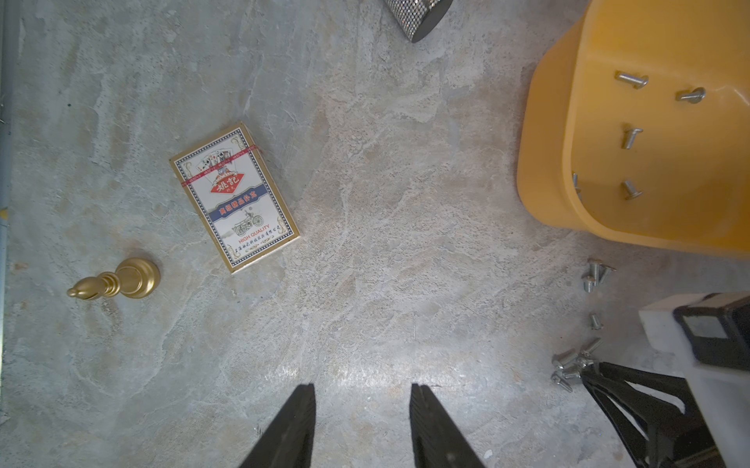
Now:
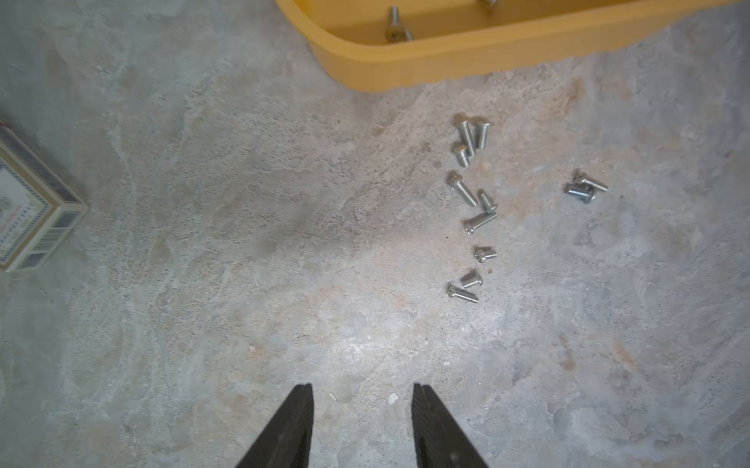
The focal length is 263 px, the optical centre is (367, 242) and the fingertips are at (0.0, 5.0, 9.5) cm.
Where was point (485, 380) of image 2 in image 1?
[559, 455]
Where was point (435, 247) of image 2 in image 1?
[551, 342]
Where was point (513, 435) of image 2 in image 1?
out of view
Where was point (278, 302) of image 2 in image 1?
[425, 353]
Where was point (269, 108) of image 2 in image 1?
[467, 208]
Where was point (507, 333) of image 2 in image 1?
[583, 421]
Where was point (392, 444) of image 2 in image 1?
out of view
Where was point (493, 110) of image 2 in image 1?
[613, 258]
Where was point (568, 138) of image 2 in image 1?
[654, 291]
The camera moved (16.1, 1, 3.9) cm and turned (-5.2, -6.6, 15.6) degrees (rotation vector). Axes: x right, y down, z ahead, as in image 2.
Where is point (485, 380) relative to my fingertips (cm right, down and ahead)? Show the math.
Same point in image 1: (559, 455)
Lens distortion: small
Corrected for the turn = (559, 455) rotated by (5.2, 6.6, -15.6) degrees = (647, 374)
Shift in x = 647 - 485 = 162 px
Pixels from centre = 647 - 367 = 280 px
Depth = (focal length · move right - pixels from centre · move ahead) / shift = (263 · 16.1 - 280 · 3.9) / 162 = (4234.3 - 1092) / 162 = 3142.3 / 162 = 19.4 cm
Right of the camera ≈ 8.8 cm
Down from the camera ≈ 9.6 cm
From the fingertips = (right, down, depth) - fingertips = (8.8, 9.6, 19.4) - (0.0, 5.0, 9.5) = (8.8, 4.6, 9.9) cm
Between the fingers? no
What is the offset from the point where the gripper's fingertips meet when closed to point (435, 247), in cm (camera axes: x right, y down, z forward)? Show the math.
Same point in image 1: (551, 342)
Lens distortion: small
Corrected for the turn = (551, 342) rotated by (5.2, 6.6, -15.6) degrees = (614, 263)
Shift in x = 614 - 435 = 179 px
Pixels from centre = 614 - 367 = 247 px
Depth = (focal length · move right - pixels from centre · move ahead) / shift = (263 · 16.1 - 247 · 3.9) / 179 = (4234.3 - 963.3) / 179 = 3271 / 179 = 18.3 cm
Right of the camera = (x - centre x) · depth / focal length = (435 - 367) · 18.3 / 263 = 4.7 cm
Down from the camera = (y - centre y) · depth / focal length = (247 - 242) · 18.3 / 263 = 0.3 cm
From the fingertips = (right, down, depth) - fingertips = (4.7, 0.3, 18.3) - (0.0, 5.0, 9.5) = (4.7, -4.7, 8.8) cm
Between the fingers? no
